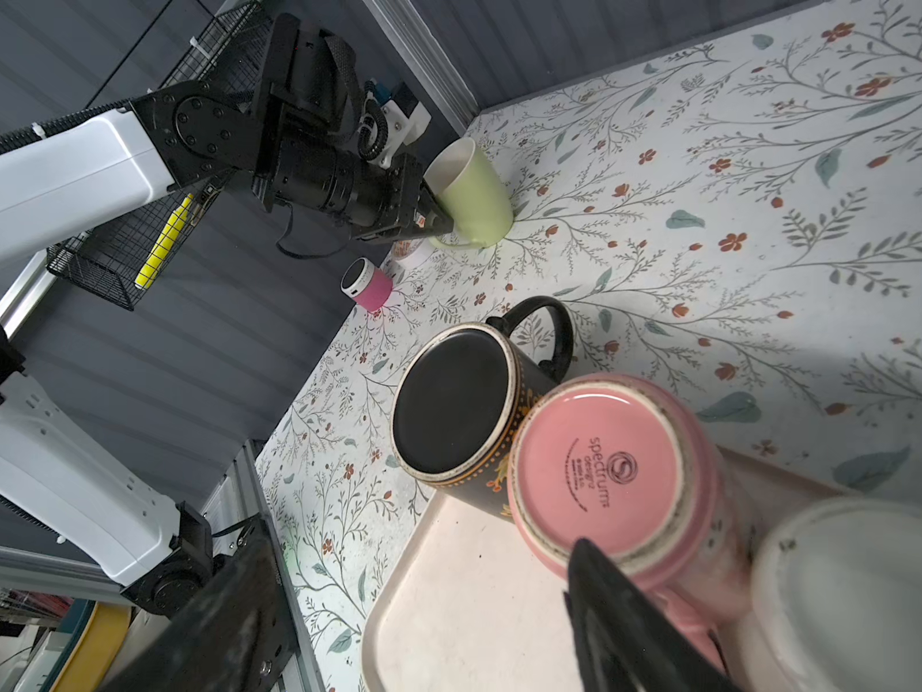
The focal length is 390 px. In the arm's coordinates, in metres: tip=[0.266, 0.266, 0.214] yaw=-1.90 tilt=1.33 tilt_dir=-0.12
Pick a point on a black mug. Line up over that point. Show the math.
Black mug: pixel (473, 385)
Where the gripper would land: (663, 659)
Error right in the picture ≈ -0.029 m
Error up in the picture ≈ 0.118 m
Picture right, in the arm's axes = (cos(yaw), sin(yaw)) = (cos(-1.90), sin(-1.90)) = (-0.323, -0.946)
Picture up, in the arm's axes = (-sin(yaw), cos(yaw)) = (0.946, -0.323)
Move = error right × picture right + error up × picture up = -0.029 × (-0.323, -0.946) + 0.118 × (0.946, -0.323) = (0.121, -0.011) m
Goal = tip + move = (0.266, 0.266) + (0.121, -0.011) = (0.387, 0.255) m
Length of the move = √(0.121² + (-0.011)²) = 0.121 m
Lined up before the move (within 0.02 m)? 0.121 ≥ 0.02, so no
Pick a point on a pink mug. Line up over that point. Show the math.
Pink mug: pixel (619, 477)
Where the gripper would land: (663, 659)
Error right in the picture ≈ 0.033 m (measured parallel to the ground, though from here the point appears left of the landing spot)
Error up in the picture ≈ 0.042 m
Picture right, in the arm's axes = (cos(yaw), sin(yaw)) = (cos(-1.90), sin(-1.90)) = (-0.323, -0.946)
Picture up, in the arm's axes = (-sin(yaw), cos(yaw)) = (0.946, -0.323)
Move = error right × picture right + error up × picture up = 0.033 × (-0.323, -0.946) + 0.042 × (0.946, -0.323) = (0.029, -0.045) m
Goal = tip + move = (0.266, 0.266) + (0.029, -0.045) = (0.295, 0.221) m
Length of the move = √(0.029² + (-0.045)²) = 0.054 m
Lined up before the move (within 0.02 m)? 0.054 ≥ 0.02, so no
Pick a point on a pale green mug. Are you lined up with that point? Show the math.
Pale green mug: pixel (461, 179)
Where the gripper would land: (663, 659)
Error right in the picture ≈ -0.012 m
Error up in the picture ≈ 0.373 m
Picture right, in the arm's axes = (cos(yaw), sin(yaw)) = (cos(-1.90), sin(-1.90)) = (-0.323, -0.946)
Picture up, in the arm's axes = (-sin(yaw), cos(yaw)) = (0.946, -0.323)
Move = error right × picture right + error up × picture up = -0.012 × (-0.323, -0.946) + 0.373 × (0.946, -0.323) = (0.357, -0.109) m
Goal = tip + move = (0.266, 0.266) + (0.357, -0.109) = (0.623, 0.157) m
Length of the move = √(0.357² + (-0.109)²) = 0.373 m
Lined up (within 0.02 m)? 0.373 ≥ 0.02, so no
